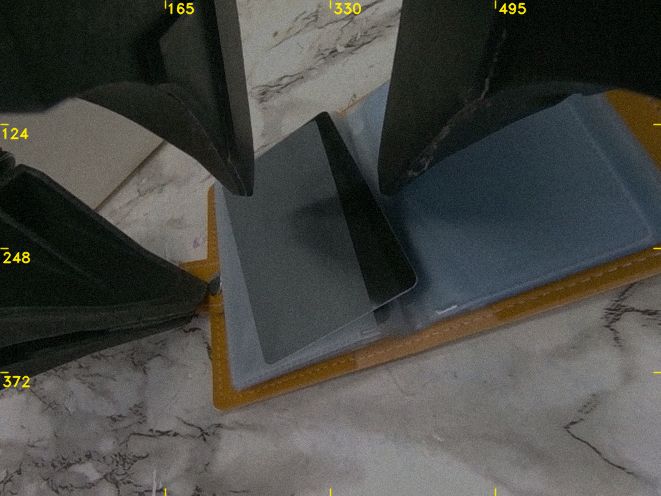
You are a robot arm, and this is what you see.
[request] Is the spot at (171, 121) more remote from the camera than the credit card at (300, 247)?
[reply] no
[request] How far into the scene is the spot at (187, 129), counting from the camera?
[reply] That's 0.087m.
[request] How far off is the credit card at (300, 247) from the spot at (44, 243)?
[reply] Roughly 0.085m in a straight line.
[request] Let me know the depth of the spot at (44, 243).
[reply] Maybe 0.139m.
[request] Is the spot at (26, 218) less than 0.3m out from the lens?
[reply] yes
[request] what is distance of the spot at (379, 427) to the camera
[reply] It's 0.129m away.
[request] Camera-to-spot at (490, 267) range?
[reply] 0.126m from the camera.
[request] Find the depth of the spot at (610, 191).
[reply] 0.116m from the camera.
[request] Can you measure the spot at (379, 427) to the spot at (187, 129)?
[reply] It comes to 0.095m.
